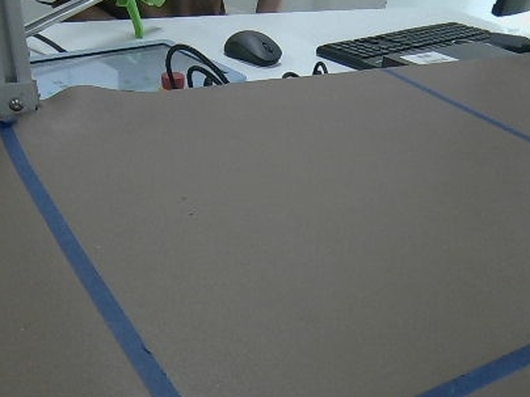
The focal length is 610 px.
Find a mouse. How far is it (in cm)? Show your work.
Location: (247, 45)
Opposite edges: (229, 39), (280, 56)
Span in the image = √((280 - 229)² + (56 - 39)²) = 54 px
Real span ≈ 8.7 cm
Distance = focal length · real span / span in the image = 610 · 8.7 / 54 = 98.3 cm
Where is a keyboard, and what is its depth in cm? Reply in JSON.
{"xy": [366, 51], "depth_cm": 103.6}
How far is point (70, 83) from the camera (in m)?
0.766
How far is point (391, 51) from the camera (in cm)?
104.6
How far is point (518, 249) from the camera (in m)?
0.375
